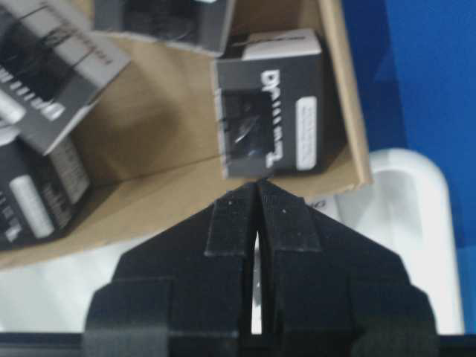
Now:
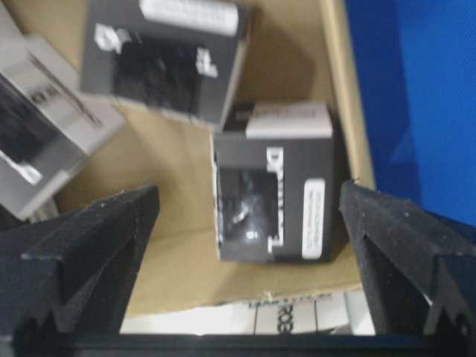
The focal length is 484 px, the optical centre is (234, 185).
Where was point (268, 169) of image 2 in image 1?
[265, 90]
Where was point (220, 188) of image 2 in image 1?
[225, 110]
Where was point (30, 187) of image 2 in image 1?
[53, 121]
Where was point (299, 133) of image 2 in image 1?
[290, 55]
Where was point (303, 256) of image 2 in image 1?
[298, 167]
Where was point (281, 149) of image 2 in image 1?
[275, 70]
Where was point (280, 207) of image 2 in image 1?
[277, 125]
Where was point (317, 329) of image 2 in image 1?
hidden
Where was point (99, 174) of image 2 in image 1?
[109, 111]
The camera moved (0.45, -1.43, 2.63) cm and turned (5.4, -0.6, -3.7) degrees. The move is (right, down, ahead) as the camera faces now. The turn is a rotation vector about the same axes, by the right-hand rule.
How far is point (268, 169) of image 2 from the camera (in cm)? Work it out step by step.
In image 1: (265, 90)
Lens distortion: small
With the camera's turn undone = (265, 90) rotated by (-5.4, 0.6, 3.7) degrees = (274, 139)
Disparity in y = 139 - 169 = -30 px
Pixels from centre = 139 - 185 = -46 px
Depth = (focal length × move down - pixels from centre × move ahead) / disparity = (484 × (-1.43) - (-46) × 2.63) / (-30) = (-692.12 - (-120.98)) / (-30) = -571.14 / (-30) = 19.0 cm
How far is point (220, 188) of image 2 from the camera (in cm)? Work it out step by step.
In image 1: (225, 110)
Lens distortion: small
With the camera's turn undone = (225, 110) rotated by (-5.4, 0.6, 3.7) degrees = (233, 156)
Disparity in y = 156 - 188 = -32 px
Pixels from centre = 156 - 185 = -29 px
Depth = (focal length × move down - pixels from centre × move ahead) / disparity = (484 × (-1.43) - (-29) × 2.63) / (-32) = (-692.12 - (-76.27)) / (-32) = -615.85 / (-32) = 19.2 cm
